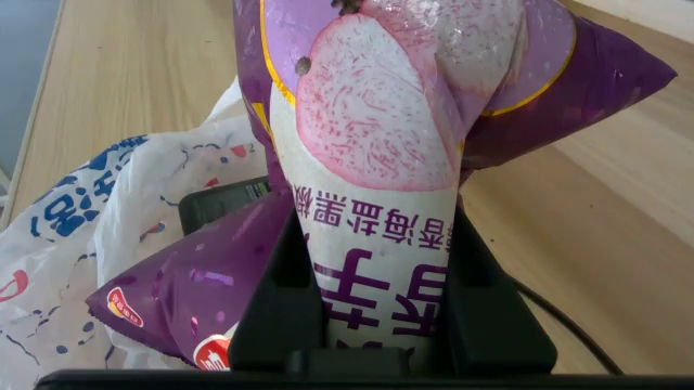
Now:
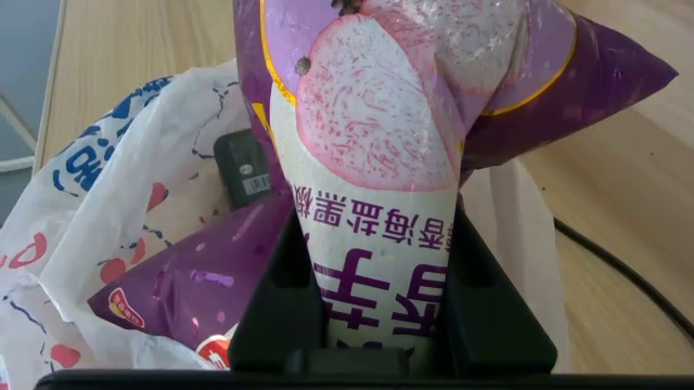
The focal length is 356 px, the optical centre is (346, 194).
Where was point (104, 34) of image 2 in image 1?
[85, 90]
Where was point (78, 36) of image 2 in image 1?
[59, 92]
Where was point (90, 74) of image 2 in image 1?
[68, 129]
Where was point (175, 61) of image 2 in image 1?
[151, 118]
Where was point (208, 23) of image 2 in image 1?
[187, 80]
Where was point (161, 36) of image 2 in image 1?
[140, 92]
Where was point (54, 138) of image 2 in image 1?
[25, 192]
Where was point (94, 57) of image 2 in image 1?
[73, 113]
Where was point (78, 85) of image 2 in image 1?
[55, 139]
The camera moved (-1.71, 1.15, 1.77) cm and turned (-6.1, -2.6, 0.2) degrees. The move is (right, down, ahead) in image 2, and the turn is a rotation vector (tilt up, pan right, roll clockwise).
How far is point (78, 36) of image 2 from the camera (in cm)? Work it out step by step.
In image 1: (59, 92)
Lens distortion: small
With the camera's turn undone = (59, 92) rotated by (6.1, 2.6, -0.2) degrees = (75, 55)
Parallax in y = 55 - 36 = 19 px
Pixels from centre = 55 - 194 = -139 px
Depth = (focal length × move down - pixels from centre × move ahead) / parallax = (356 × 1.15 - (-139) × 1.77) / 19 = (409.4 - (-246.03)) / 19 = 655.43 / 19 = 34.5 cm
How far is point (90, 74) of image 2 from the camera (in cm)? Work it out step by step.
In image 1: (68, 129)
Lens distortion: small
With the camera's turn undone = (68, 129) rotated by (6.1, 2.6, -0.2) degrees = (86, 93)
Parallax in y = 93 - 74 = 19 px
Pixels from centre = 93 - 194 = -101 px
Depth = (focal length × move down - pixels from centre × move ahead) / parallax = (356 × 1.15 - (-101) × 1.77) / 19 = (409.4 - (-178.77)) / 19 = 588.17 / 19 = 31.0 cm
